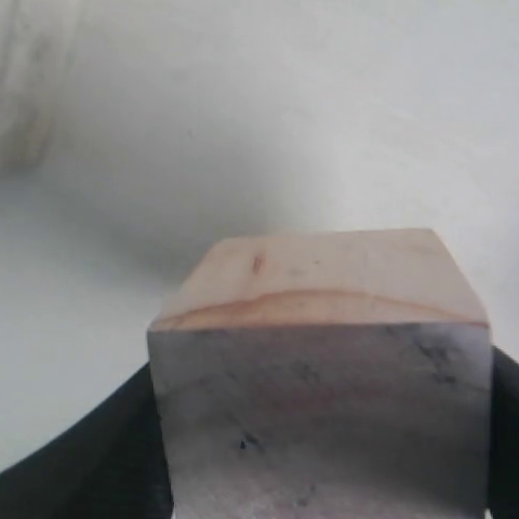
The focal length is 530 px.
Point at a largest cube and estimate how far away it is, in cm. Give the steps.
Pixel: (321, 361)
Endpoints: (152, 374), (490, 374)
Apparent size = 490 - 152 = 338 px
Actual size ≈ 5.6 cm
Depth = focal length * actual size / apparent size = 530 * 5.6 / 338 = 8.8 cm
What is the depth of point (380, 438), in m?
0.080
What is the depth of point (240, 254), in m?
0.123
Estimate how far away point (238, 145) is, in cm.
18.6
